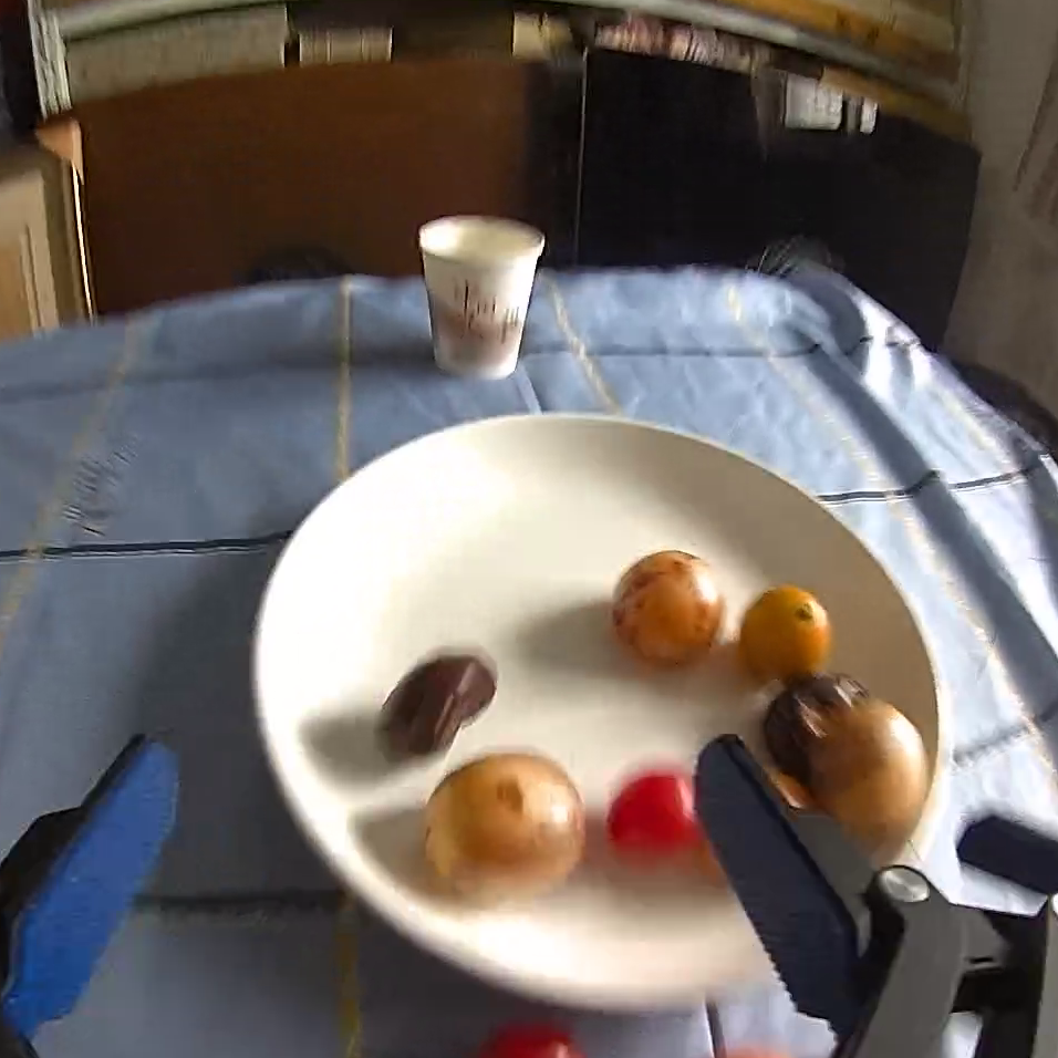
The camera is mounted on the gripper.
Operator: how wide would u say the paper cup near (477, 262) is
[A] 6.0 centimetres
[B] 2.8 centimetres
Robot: [A] 6.0 centimetres
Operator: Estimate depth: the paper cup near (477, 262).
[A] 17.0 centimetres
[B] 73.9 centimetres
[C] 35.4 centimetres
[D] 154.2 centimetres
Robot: [C] 35.4 centimetres
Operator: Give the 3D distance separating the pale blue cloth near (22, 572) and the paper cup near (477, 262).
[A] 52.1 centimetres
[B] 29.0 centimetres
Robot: [B] 29.0 centimetres
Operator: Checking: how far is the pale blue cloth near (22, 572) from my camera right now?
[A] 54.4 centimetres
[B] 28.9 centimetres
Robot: [B] 28.9 centimetres
